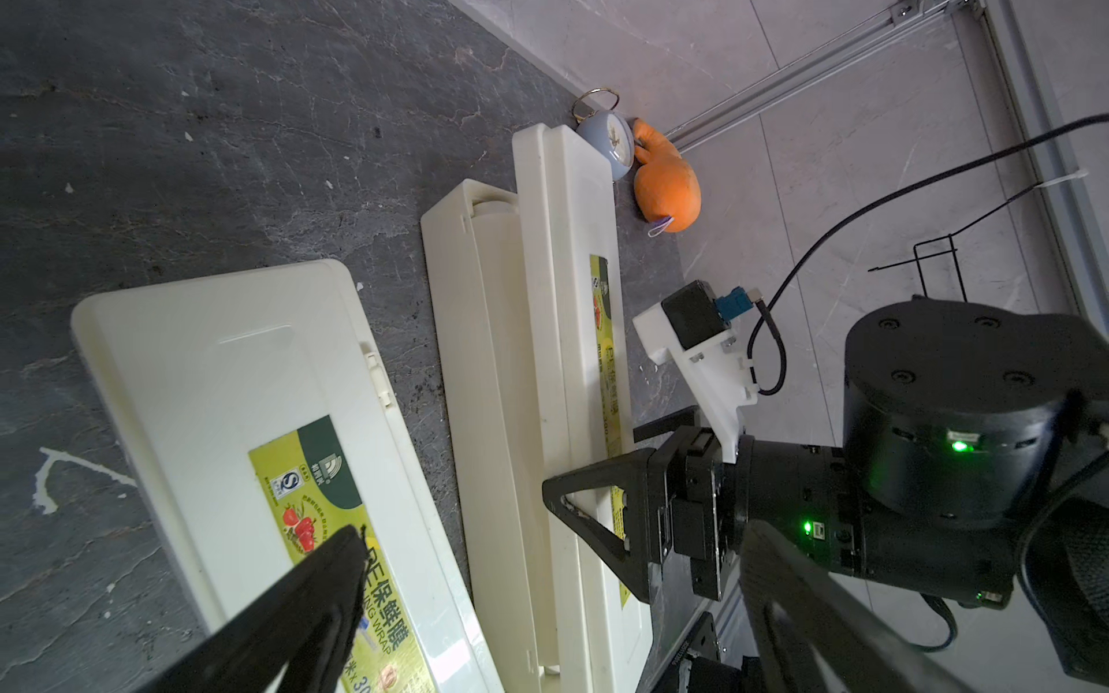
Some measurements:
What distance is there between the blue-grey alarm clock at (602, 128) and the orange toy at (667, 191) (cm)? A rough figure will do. It's about 16 centimeters.
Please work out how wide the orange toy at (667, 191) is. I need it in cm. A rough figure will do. It measures about 9 centimeters.
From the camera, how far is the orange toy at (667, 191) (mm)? 603 millimeters.
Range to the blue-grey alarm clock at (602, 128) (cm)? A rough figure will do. About 50 centimeters.
